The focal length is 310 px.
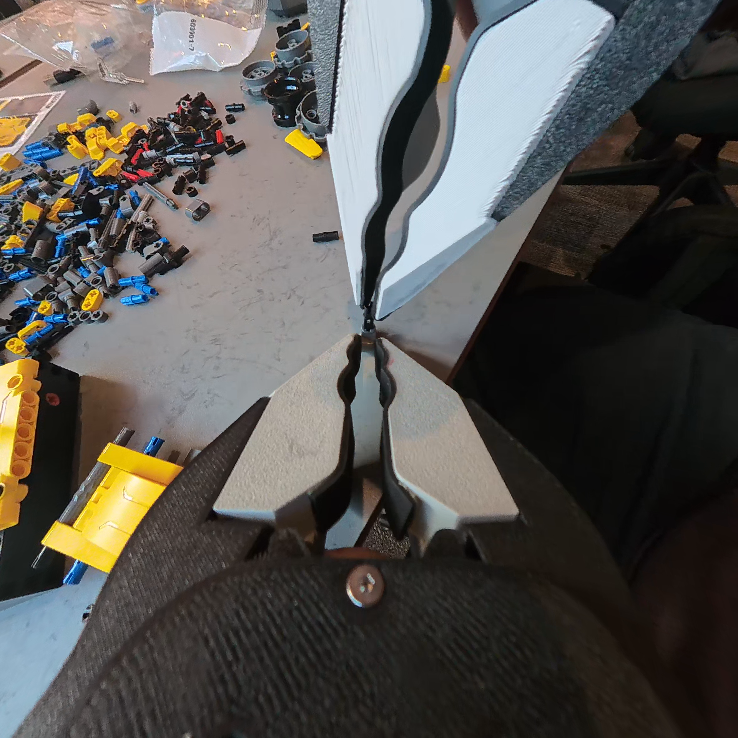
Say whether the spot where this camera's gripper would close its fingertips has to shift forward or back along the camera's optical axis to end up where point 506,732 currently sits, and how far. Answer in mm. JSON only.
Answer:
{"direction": "back", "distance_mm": 115}

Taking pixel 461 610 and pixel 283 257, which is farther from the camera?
pixel 283 257

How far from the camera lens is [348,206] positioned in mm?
110

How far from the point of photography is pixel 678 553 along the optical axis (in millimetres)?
171

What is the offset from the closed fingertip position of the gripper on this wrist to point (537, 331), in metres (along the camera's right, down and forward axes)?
(0.147, -0.018, 0.117)

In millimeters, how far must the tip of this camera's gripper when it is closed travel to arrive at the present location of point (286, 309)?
56

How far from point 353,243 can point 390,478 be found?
8.6 centimetres

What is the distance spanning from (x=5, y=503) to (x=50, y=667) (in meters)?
0.066

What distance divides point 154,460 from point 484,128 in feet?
0.532

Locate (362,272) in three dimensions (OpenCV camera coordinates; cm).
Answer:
(-0.3, -3.8, 12.3)

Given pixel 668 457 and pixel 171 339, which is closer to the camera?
pixel 171 339

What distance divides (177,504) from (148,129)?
0.348 m

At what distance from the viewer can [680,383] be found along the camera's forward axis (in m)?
0.219

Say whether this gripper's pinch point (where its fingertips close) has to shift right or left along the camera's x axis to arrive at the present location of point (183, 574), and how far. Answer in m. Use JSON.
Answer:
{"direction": "left", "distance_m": 0.032}

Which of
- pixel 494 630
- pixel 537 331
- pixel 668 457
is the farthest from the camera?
pixel 537 331

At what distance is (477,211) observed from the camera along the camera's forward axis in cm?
8.9

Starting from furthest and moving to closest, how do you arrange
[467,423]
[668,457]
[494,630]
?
[668,457]
[467,423]
[494,630]

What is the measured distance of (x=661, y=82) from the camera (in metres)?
0.569

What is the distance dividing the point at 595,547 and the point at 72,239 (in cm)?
32.0

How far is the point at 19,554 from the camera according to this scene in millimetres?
120

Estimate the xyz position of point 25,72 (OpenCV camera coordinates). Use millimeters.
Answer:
(-395, -341, 356)

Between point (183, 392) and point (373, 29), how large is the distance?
16.3 centimetres

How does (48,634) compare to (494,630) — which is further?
(48,634)

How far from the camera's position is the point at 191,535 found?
0.197 ft

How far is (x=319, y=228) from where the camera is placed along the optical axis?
20.0 centimetres

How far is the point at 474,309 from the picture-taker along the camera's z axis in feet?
0.533

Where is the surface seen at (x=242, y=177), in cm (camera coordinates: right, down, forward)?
(-9.4, -14.3, 23.1)
